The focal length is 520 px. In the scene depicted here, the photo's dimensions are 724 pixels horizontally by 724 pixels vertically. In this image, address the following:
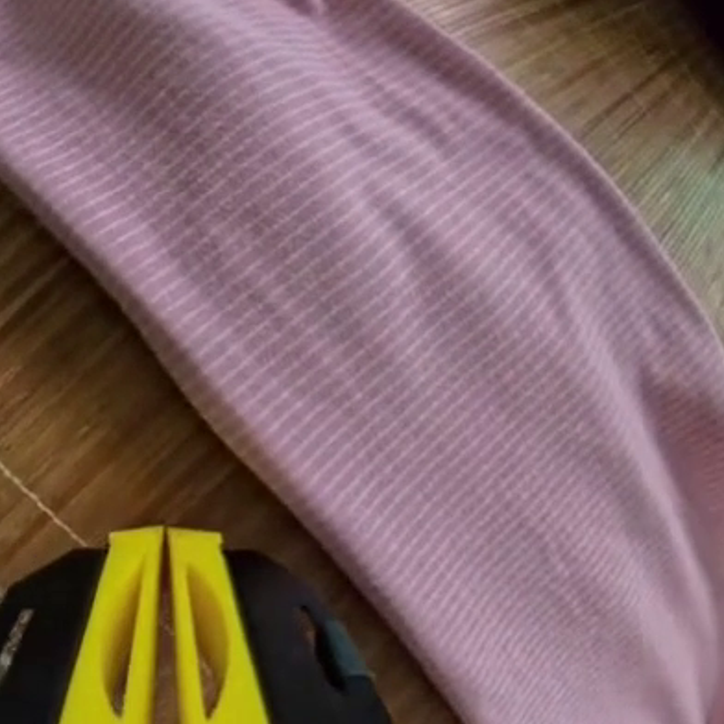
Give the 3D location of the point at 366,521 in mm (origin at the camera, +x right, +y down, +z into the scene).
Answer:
(2, 38, 124)

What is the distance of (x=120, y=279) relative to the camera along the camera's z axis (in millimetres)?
114

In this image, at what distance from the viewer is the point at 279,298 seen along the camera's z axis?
0.412 feet

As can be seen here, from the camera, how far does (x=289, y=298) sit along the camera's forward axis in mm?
126

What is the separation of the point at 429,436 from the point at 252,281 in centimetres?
5.7

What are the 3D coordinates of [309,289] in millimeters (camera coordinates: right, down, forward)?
(-12, -17, 127)

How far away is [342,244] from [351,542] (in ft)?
0.232

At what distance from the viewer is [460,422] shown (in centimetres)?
13.9

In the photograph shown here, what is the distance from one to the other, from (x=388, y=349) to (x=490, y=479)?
43 mm

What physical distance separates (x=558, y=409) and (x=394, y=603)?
0.235 ft

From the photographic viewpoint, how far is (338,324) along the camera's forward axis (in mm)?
128

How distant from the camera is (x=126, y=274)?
0.114 meters

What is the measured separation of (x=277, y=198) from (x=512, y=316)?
2.61 inches

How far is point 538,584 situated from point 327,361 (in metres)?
0.087

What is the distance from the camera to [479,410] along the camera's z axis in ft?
0.463

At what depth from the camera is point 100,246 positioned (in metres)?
0.113

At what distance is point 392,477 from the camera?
0.130 metres

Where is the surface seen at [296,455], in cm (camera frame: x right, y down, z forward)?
(-1.5, 2.1, 12.0)
